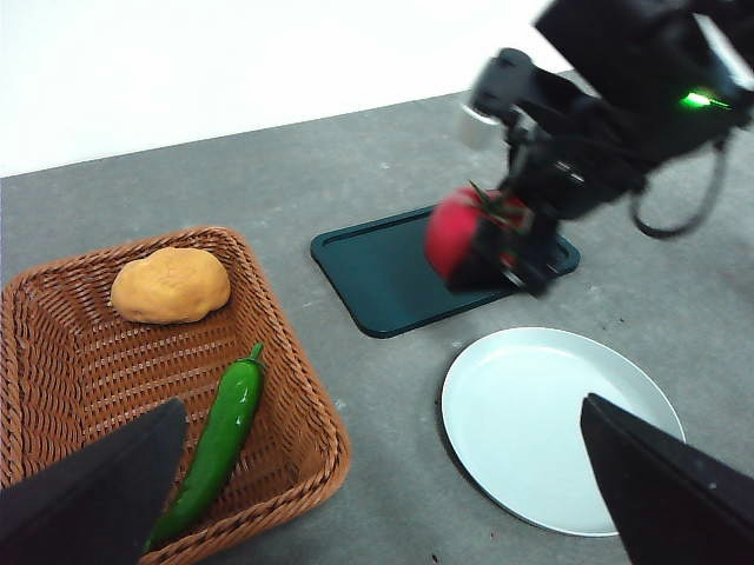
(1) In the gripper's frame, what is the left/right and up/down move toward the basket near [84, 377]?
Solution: left: 24.5cm; down: 15.2cm
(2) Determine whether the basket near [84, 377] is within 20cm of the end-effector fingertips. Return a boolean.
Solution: false
